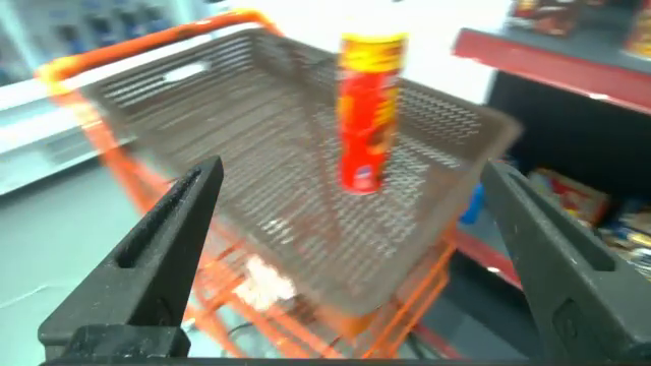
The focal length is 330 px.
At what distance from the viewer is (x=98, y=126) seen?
41.0 cm

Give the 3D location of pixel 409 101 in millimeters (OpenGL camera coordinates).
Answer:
(122, 127, -499)

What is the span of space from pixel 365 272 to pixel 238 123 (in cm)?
32.9

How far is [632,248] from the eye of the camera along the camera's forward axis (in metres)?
0.57

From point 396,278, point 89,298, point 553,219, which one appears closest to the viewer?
point 89,298

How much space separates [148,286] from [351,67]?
278mm

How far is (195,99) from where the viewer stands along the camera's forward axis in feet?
1.93

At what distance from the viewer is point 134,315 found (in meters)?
0.07

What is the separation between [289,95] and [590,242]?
567 millimetres

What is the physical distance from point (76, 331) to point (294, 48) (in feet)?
1.91

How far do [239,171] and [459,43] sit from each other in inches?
15.64

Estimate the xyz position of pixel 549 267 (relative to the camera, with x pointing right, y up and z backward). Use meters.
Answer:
(0.057, -0.021, -0.086)

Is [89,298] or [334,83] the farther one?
[334,83]

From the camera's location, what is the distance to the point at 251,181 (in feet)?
1.55

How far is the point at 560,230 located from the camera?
0.09 meters

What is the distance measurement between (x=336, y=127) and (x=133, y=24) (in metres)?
1.20

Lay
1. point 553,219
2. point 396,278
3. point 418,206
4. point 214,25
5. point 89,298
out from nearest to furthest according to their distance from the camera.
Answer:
point 89,298, point 553,219, point 396,278, point 418,206, point 214,25

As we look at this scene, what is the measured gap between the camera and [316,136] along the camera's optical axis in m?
0.53

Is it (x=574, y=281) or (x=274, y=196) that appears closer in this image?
(x=574, y=281)

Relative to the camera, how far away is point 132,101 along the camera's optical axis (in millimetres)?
515

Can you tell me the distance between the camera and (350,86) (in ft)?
1.06

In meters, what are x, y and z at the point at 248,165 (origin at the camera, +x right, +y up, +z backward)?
(-0.115, 0.032, -0.493)

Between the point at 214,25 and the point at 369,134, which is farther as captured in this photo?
the point at 214,25
